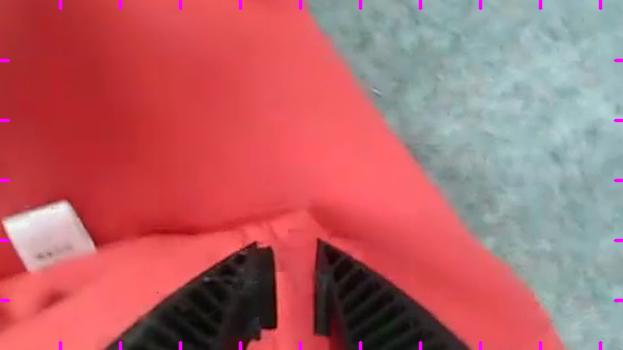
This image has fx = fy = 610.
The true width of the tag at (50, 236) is 0.7 inches.
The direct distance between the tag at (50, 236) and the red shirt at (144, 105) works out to 1.7 inches.
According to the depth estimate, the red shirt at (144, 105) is 5.8 inches from the camera.
